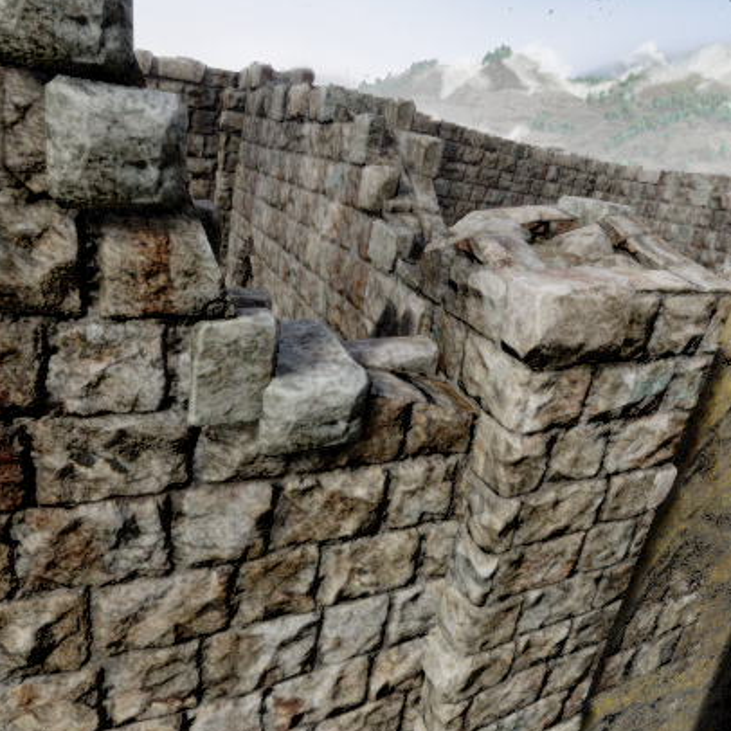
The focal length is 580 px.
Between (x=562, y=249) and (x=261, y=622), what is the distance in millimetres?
2606

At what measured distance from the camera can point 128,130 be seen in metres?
1.95

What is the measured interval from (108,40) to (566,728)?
4.88m

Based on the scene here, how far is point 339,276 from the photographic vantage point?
19.6 feet

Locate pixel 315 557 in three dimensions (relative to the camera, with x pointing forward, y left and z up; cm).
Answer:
(299, 23, -96)

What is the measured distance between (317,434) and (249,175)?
8305mm

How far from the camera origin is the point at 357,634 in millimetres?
3311

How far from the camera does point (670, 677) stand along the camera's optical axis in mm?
5199

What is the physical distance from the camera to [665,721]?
551 cm

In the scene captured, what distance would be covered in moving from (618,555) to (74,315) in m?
3.26

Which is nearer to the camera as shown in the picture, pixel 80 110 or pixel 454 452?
pixel 80 110

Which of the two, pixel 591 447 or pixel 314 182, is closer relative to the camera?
pixel 591 447

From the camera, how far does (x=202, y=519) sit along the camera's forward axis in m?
2.68

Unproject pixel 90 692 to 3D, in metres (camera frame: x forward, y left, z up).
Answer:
(2.81, 1.21, -1.45)

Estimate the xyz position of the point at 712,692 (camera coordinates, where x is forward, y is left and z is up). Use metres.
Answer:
(5.44, -3.39, -3.18)

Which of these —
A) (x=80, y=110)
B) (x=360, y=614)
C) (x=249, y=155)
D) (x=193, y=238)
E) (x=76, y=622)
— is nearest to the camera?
(x=80, y=110)

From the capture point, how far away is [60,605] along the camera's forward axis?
260cm

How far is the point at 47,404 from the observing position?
2262mm

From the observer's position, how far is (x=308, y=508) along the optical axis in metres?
2.87

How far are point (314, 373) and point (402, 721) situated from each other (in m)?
2.57

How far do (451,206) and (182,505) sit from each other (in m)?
11.9

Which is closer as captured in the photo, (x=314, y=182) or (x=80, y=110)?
(x=80, y=110)

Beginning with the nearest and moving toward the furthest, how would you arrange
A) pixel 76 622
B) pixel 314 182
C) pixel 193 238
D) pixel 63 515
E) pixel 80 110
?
pixel 80 110 < pixel 193 238 < pixel 63 515 < pixel 76 622 < pixel 314 182
